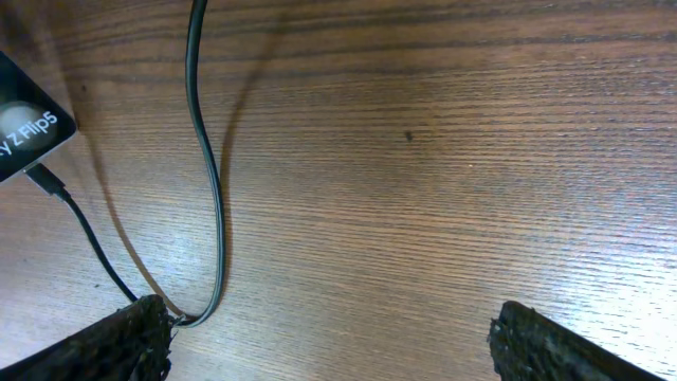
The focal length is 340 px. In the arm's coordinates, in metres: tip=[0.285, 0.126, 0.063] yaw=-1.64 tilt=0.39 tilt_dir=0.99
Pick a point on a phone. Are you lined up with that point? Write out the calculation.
Phone: pixel (38, 126)
Where the gripper would land: (388, 229)
Offset right in the picture ≈ -0.188 m
Offset up in the picture ≈ 0.044 m
Picture right, in the arm's axes = (cos(yaw), sin(yaw)) = (cos(-1.64), sin(-1.64)) = (-0.069, -0.998)
Picture up, in the arm's axes = (-sin(yaw), cos(yaw)) = (0.998, -0.069)
Move = offset right × picture right + offset up × picture up = -0.188 × (-0.069, -0.998) + 0.044 × (0.998, -0.069) = (0.057, 0.185) m
Goal = tip + move = (0.285, 0.126) + (0.057, 0.185) = (0.342, 0.311) m
Length of the move = √(0.057² + 0.185²) = 0.194 m
Lined up (within 0.02 m)? 0.194 ≥ 0.02, so no
